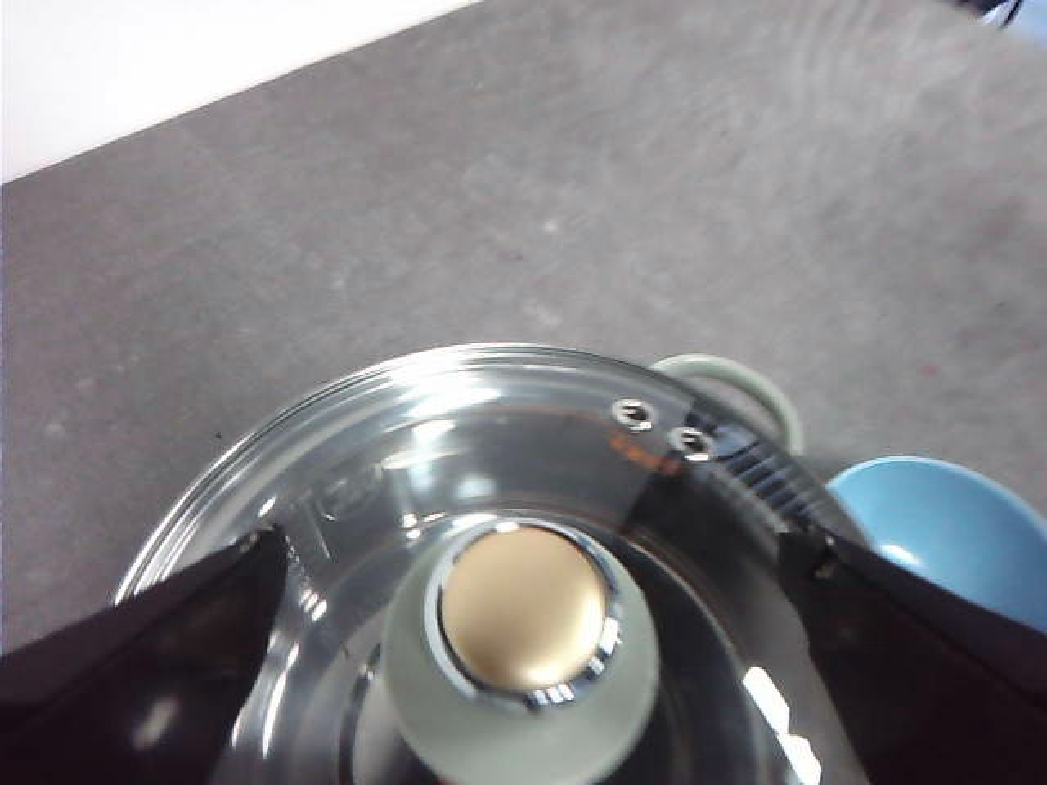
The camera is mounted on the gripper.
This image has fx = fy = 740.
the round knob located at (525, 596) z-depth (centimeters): 17
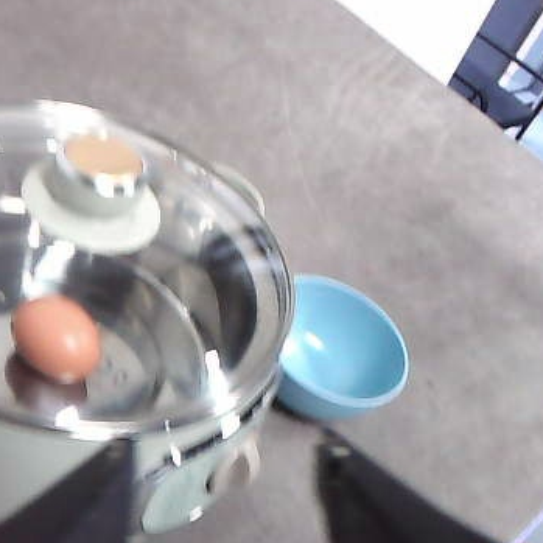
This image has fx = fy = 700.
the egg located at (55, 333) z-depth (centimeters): 43
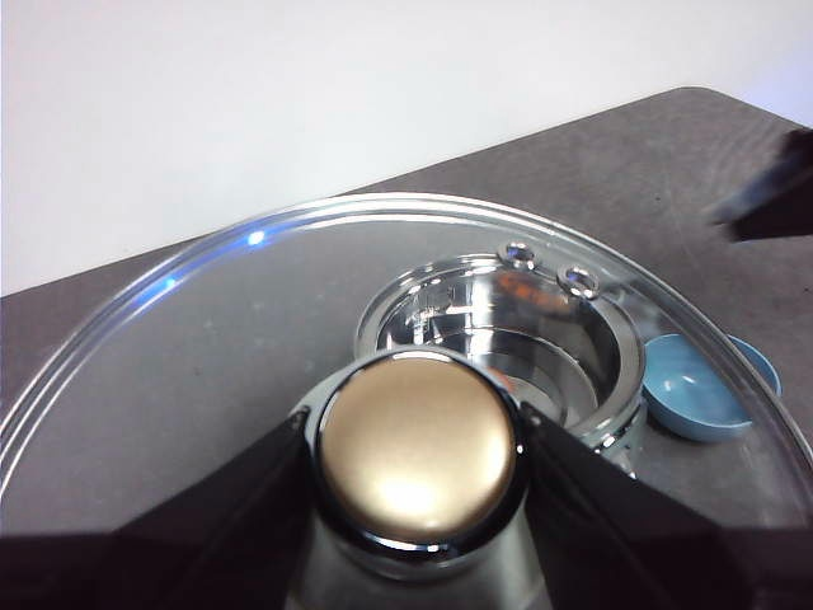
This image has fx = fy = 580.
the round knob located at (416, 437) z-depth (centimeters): 10
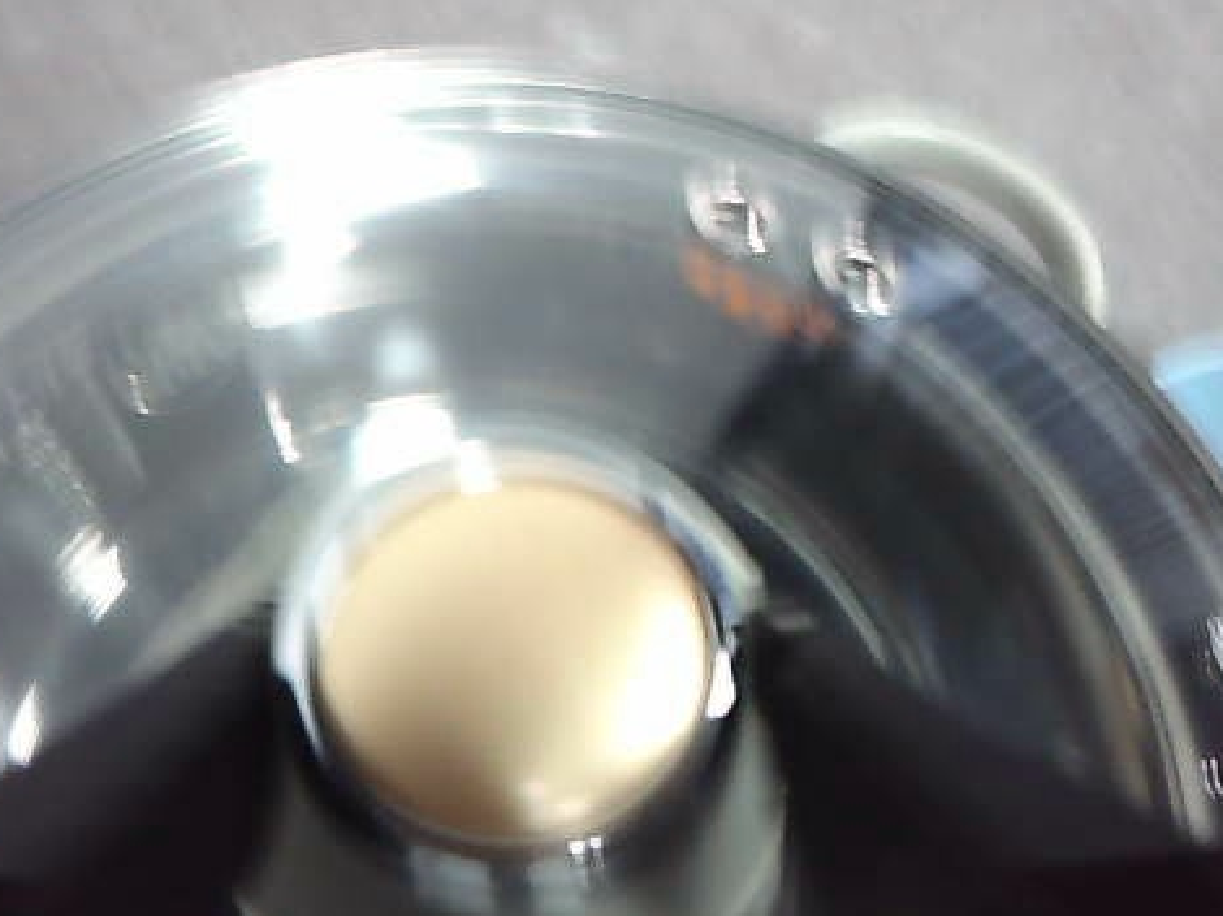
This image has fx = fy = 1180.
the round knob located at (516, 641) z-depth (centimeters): 11
